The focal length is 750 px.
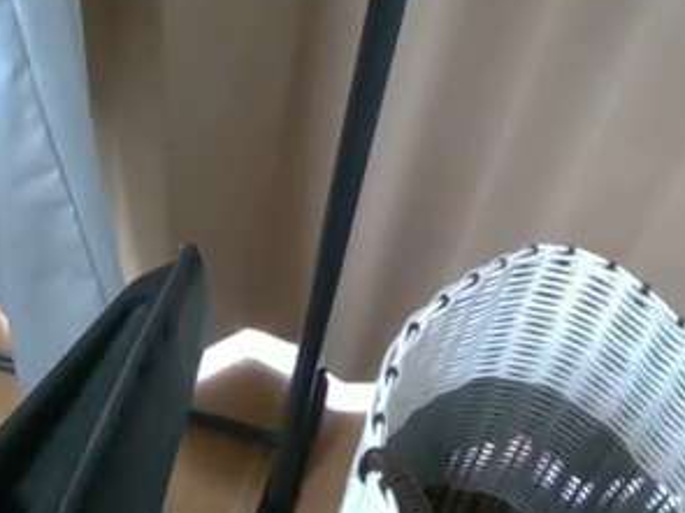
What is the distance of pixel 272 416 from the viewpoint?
932mm

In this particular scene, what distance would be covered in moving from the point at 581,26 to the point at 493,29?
0.077 meters

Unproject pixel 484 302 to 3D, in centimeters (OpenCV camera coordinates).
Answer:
(11.3, 3.7, 58.7)

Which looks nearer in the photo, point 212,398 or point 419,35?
point 419,35

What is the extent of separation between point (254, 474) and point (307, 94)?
431 mm

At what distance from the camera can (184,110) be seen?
724 millimetres

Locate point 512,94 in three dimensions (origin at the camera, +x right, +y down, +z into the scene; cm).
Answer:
(16.2, -15.3, 71.1)

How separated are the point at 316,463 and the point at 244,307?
0.214 metres

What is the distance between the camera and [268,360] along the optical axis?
986mm

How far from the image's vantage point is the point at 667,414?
61.1 centimetres

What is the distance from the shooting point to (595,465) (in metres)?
0.681

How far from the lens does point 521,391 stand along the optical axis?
2.264 ft

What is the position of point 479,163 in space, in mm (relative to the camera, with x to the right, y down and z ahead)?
(142, -94, 770)

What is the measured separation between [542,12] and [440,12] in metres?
0.088

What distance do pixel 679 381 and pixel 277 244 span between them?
18.40 inches

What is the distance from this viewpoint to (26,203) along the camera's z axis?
0.468m

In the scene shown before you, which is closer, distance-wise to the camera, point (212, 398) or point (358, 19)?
point (358, 19)

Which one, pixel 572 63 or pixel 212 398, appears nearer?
pixel 572 63

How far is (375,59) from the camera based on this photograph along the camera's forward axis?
655 mm

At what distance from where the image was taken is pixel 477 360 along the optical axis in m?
0.642

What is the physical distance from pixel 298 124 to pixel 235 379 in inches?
14.30
